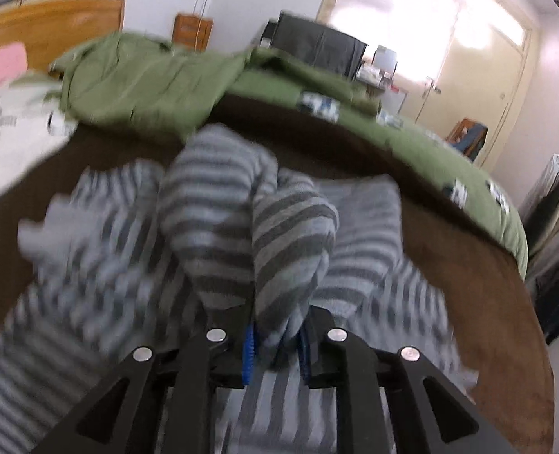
Of the two, the spot at <183, 134> and the striped sweater at <291, 240>, the one nearest the camera is the striped sweater at <291, 240>.
In the comparison between the spot at <283, 285> and the spot at <265, 66>, the closer to the camera is the spot at <283, 285>.
Weighing the spot at <246, 114> against the spot at <174, 344> for camera distance, the nearer is the spot at <174, 344>.
